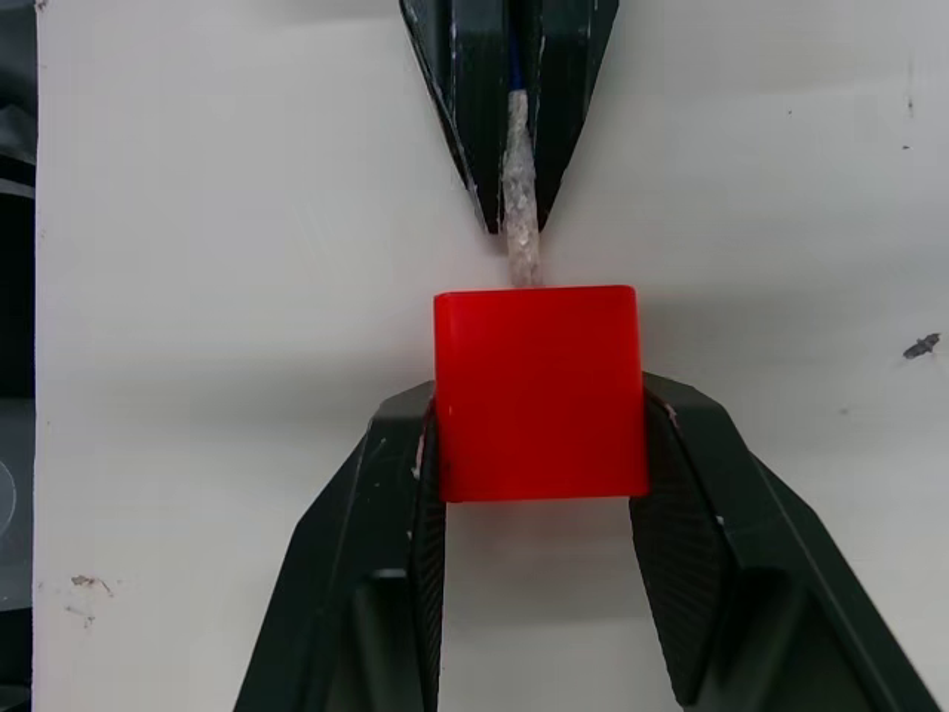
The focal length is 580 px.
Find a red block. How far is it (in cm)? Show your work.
Position in the image: (539, 374)
Opposite edges: (536, 290), (543, 497)
Apparent span = √((543 - 536)² + (497 - 290)²) = 207 px
Real span ≈ 2.8 cm
Distance from the camera = focal length · real span / apparent span = 580 · 2.8 / 207 = 7.8 cm
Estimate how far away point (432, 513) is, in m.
0.072
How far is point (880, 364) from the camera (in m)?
0.106
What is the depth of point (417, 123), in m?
0.111
